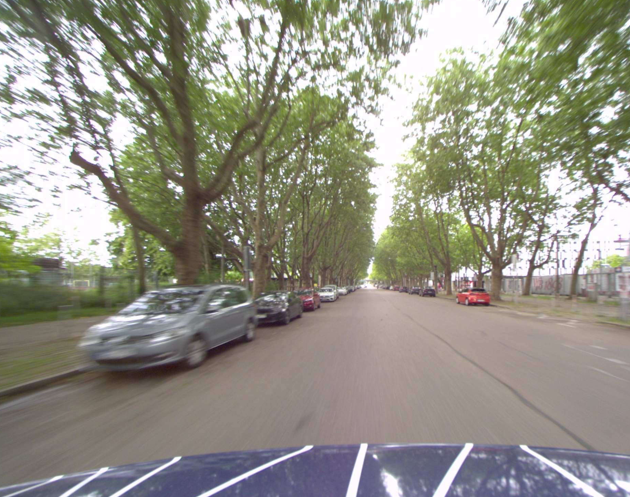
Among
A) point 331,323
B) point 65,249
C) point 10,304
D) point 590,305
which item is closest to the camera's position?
point 331,323

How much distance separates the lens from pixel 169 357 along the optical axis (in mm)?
5738

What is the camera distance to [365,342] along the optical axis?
8.49m

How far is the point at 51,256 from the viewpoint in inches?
1995

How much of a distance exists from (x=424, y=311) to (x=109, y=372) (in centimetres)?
1602

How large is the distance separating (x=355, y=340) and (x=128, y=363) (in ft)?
18.1

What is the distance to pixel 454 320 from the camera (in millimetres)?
13184

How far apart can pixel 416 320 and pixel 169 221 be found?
28.2 meters

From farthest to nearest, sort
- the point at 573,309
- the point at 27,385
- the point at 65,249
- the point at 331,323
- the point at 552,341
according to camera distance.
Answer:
the point at 65,249 > the point at 573,309 > the point at 331,323 > the point at 552,341 > the point at 27,385

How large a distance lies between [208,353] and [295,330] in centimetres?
525

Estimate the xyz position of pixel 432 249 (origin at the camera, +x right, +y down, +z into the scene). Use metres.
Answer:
(18.04, 0.16, 45.51)

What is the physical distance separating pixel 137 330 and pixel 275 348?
11.3 ft

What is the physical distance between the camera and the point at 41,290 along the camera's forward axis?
18.6 meters

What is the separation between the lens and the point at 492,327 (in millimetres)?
10763

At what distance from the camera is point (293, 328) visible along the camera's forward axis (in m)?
12.5

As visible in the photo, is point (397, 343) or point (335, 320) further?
point (335, 320)

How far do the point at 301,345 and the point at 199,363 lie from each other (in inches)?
116

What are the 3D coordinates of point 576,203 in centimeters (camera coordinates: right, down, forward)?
(2837, -504, 3041)

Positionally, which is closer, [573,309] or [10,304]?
[10,304]

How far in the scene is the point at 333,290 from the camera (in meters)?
33.4

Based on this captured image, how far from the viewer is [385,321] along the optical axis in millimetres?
13594

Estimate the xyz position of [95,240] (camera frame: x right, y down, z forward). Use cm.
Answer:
(-2702, -54, 4491)

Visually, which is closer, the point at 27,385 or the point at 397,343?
the point at 27,385
